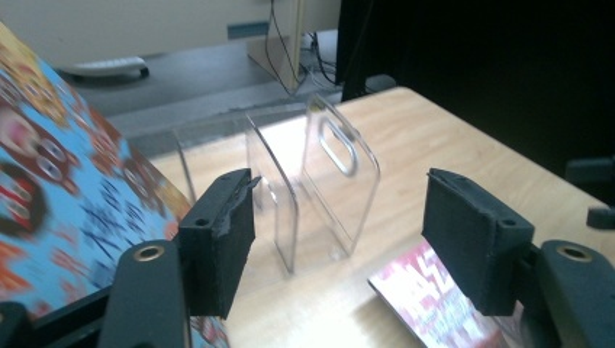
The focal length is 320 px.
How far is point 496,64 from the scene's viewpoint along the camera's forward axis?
1.262 m

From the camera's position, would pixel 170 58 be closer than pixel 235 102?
No

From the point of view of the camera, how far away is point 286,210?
306 millimetres

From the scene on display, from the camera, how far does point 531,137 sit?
124.4 centimetres

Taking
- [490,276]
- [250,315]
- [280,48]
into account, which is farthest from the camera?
[280,48]

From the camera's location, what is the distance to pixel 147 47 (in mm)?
1302

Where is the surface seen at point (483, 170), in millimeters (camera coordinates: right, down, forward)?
(296, -6, 528)

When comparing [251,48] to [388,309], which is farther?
[251,48]

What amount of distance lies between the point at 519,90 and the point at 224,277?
4.817 ft

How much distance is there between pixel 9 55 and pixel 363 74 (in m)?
1.584

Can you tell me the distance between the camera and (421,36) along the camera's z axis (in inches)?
59.95

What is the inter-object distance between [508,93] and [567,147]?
0.962 ft

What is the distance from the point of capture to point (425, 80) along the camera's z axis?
1592 millimetres

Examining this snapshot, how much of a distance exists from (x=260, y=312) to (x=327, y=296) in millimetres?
72

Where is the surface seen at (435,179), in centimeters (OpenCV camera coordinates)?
(3.8, 0.2, 9.5)

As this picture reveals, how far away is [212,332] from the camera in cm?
25.7

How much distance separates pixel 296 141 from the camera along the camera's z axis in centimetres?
45.1
